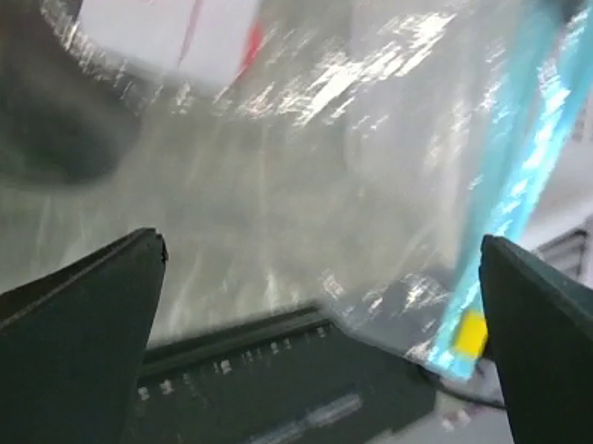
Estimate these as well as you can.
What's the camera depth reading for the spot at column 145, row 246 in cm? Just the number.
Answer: 13.7
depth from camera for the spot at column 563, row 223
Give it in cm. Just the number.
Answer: 40.9
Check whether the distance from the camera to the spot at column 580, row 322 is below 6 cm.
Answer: no
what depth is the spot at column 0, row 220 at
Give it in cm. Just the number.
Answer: 24.8
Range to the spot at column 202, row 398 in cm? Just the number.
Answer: 34.7
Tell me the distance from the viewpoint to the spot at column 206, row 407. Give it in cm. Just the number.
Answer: 35.1
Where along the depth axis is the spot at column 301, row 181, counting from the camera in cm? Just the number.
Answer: 36.1
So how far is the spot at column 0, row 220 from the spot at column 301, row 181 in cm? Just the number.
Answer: 16.9
